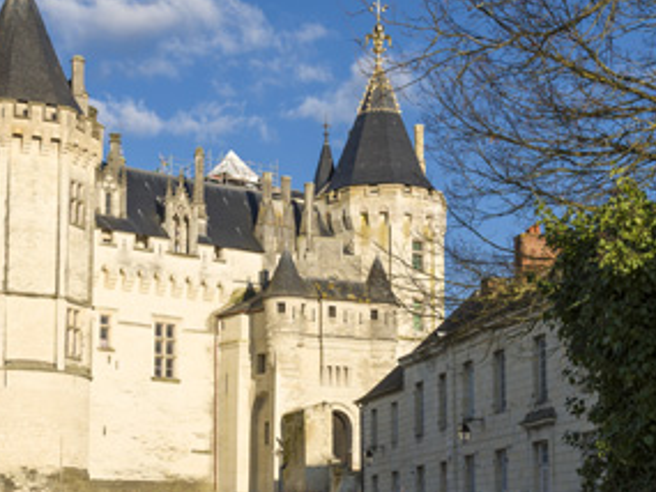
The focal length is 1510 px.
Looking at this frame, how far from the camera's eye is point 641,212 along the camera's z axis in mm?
11358

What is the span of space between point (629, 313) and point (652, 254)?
0.51m

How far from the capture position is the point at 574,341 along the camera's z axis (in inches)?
488

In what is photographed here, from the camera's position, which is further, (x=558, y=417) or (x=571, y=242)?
(x=558, y=417)

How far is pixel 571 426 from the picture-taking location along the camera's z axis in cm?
2550

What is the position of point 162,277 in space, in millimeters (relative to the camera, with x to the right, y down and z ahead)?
(-6674, 1250, 60503)

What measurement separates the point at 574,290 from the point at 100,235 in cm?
4767

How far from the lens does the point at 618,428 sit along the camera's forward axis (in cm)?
1166

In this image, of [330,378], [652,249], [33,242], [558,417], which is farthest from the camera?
[330,378]

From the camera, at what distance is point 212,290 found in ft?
204

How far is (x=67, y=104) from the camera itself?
51949 millimetres

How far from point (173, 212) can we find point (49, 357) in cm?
1437

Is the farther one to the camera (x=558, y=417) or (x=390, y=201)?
(x=390, y=201)

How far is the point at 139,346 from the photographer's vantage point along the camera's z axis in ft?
194

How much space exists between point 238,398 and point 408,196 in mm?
12069

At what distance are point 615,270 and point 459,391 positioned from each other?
2024 cm

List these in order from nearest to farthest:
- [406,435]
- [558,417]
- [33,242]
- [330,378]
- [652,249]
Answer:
1. [652,249]
2. [558,417]
3. [406,435]
4. [33,242]
5. [330,378]

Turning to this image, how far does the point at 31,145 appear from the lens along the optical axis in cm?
5020

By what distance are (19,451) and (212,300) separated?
15841 millimetres

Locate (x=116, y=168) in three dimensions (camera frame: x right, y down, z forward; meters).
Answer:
(-8.59, -3.13, 60.90)

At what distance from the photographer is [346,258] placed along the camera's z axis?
65173 mm

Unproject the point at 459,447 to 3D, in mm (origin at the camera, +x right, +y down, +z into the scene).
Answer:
(2718, 4183, 31472)
